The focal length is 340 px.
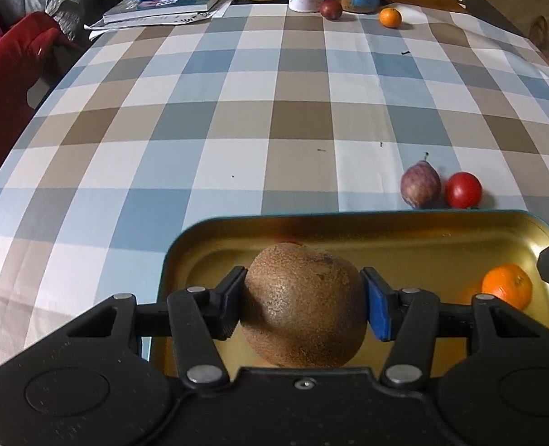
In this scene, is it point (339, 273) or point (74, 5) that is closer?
point (339, 273)

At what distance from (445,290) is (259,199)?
16.9 centimetres

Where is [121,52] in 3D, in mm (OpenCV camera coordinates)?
(-258, -270, 462)

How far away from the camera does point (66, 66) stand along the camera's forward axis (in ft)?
1.691

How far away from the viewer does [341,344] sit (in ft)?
0.387

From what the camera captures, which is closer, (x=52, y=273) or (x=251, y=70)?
(x=52, y=273)

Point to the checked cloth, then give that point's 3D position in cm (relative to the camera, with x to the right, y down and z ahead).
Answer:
[285, 90], at (1.1, -15.3, 37.3)

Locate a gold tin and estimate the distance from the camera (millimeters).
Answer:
[394,235], 249 millimeters

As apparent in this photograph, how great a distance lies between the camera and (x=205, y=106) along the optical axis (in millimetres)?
363

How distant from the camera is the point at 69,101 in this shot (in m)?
0.396

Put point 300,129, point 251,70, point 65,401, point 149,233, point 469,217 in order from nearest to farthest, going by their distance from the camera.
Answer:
point 65,401
point 469,217
point 149,233
point 300,129
point 251,70

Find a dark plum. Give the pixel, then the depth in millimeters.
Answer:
[331,9], 466 millimeters

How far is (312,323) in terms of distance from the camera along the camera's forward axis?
116 millimetres

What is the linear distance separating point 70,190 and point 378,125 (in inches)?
13.07

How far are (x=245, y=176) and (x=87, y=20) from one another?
0.723 metres

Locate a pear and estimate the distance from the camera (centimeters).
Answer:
(420,186), 25.2 centimeters

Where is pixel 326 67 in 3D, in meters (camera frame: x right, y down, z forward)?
(0.065, -0.200, 0.399)

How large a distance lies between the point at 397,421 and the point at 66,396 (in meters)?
0.062

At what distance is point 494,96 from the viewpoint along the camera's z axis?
1.205ft

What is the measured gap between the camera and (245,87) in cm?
37.9

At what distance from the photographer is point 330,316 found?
11.7 centimetres

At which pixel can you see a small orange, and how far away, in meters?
[390, 16], 0.454 meters

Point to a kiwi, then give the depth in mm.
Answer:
(303, 308), 117 mm
